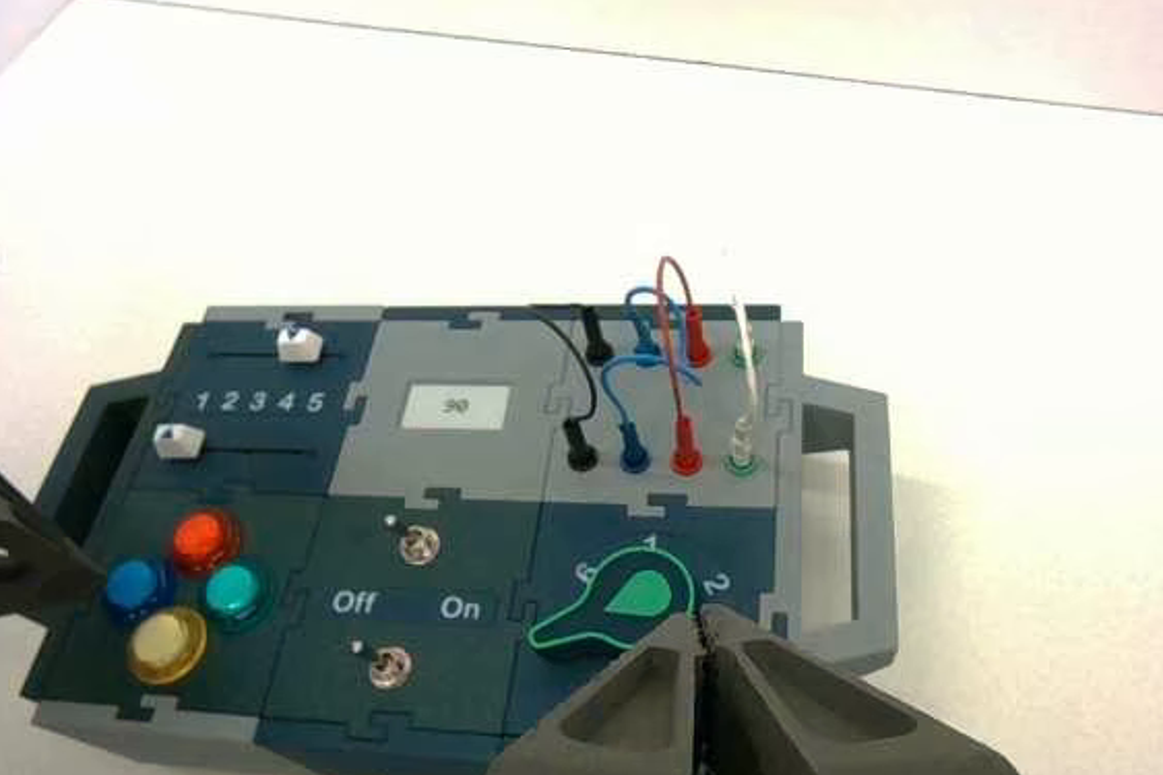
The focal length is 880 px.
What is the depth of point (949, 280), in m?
0.521
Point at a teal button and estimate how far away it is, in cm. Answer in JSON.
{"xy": [236, 581], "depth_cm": 36.7}
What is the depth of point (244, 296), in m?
0.585
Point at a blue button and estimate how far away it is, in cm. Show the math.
Pixel: (139, 581)
Edge pixels: (104, 591), (174, 591)
Apparent size = 174 − 104 = 70 px
True size ≈ 2.9 cm
Distance = focal length × true size / apparent size = 880 × 2.9 / 70 = 36.5 cm
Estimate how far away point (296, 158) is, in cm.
65.0
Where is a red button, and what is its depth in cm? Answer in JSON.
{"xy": [205, 538], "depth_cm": 38.0}
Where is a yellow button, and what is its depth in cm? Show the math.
Pixel: (168, 641)
Edge pixels: (153, 617), (183, 676)
Apparent size = √((183 − 153)² + (676 − 617)²) = 66 px
True size ≈ 2.8 cm
Distance = focal length × true size / apparent size = 880 × 2.8 / 66 = 37.3 cm
